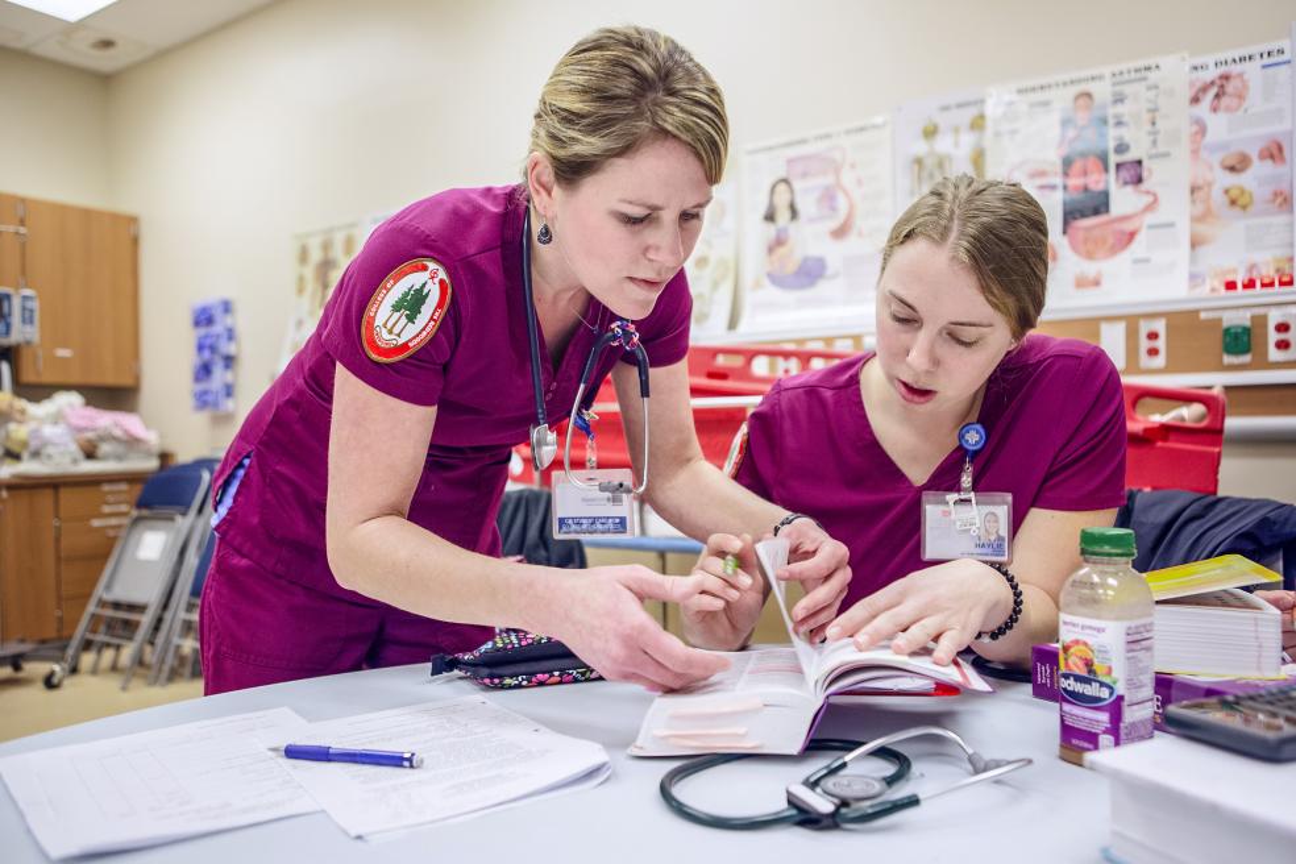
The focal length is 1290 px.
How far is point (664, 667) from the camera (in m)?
1.219
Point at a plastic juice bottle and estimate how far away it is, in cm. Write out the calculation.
Location: (1105, 647)
Edge pixels: (1100, 747), (1108, 528)
Size in the image = √((1108 − 1100)² + (747 − 528)²) = 219 px
True size ≈ 18.1 cm
Distance from the camera = focal length × true size / size in the image = 1290 × 18.1 / 219 = 106.6 cm
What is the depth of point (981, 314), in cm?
157.5
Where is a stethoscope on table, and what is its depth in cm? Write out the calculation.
Location: (837, 786)
Edge pixels: (668, 805), (1029, 760)
Size in the image = √((1029 − 668)² + (805 − 760)²) = 364 px
True size ≈ 28.6 cm
Distance from the camera = focal length × true size / size in the image = 1290 × 28.6 / 364 = 101.4 cm
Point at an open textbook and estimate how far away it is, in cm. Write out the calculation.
Location: (785, 688)
Edge pixels: (640, 727), (962, 661)
Size in the image = √((962 − 640)² + (727 − 661)²) = 329 px
True size ≈ 29.7 cm
Distance from the camera = focal length × true size / size in the image = 1290 × 29.7 / 329 = 116.5 cm
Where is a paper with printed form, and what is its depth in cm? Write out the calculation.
Location: (449, 769)
Edge pixels: (294, 775), (605, 754)
Size in the image = √((605 − 294)² + (775 − 754)²) = 312 px
True size ≈ 26.8 cm
Distance from the camera = focal length × true size / size in the image = 1290 × 26.8 / 312 = 110.8 cm
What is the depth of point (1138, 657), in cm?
106.0
